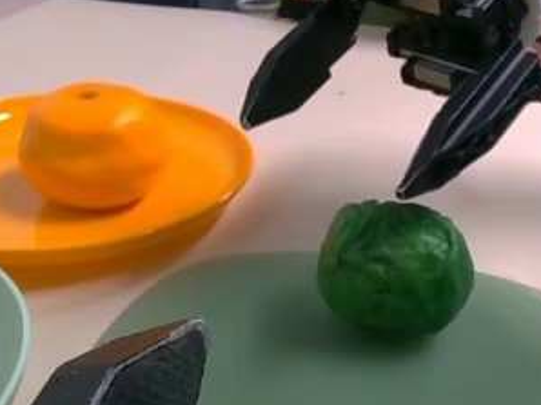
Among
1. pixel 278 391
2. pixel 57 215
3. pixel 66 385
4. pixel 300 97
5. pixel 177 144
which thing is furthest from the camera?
pixel 177 144

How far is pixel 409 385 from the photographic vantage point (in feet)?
0.897

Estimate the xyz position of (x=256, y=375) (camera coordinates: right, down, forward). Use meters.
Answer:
(-0.005, 0.069, 0.284)

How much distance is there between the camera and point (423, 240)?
10.70 inches

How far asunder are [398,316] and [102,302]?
13.5cm

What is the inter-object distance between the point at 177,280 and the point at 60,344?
0.062 metres

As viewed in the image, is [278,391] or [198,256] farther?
[198,256]

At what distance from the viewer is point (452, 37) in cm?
30.1

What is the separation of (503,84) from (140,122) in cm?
18.7

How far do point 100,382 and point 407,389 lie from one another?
216 millimetres

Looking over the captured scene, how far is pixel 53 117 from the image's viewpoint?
1.211ft

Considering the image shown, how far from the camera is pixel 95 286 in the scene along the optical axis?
1.123 ft

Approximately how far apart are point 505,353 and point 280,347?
0.095 meters

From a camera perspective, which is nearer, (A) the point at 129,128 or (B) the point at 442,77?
(B) the point at 442,77

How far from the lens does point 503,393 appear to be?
0.267m

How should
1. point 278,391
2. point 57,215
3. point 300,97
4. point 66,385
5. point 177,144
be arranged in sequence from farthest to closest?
point 177,144, point 57,215, point 300,97, point 278,391, point 66,385

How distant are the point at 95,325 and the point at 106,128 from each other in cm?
10.4

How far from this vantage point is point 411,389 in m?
0.272

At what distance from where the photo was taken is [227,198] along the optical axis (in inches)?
14.95

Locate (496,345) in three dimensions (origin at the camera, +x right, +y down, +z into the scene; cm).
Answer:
(9.6, 6.1, 29.3)

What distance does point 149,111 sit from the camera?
1.283 feet

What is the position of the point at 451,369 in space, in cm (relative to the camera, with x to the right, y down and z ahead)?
(7.3, 6.8, 28.1)
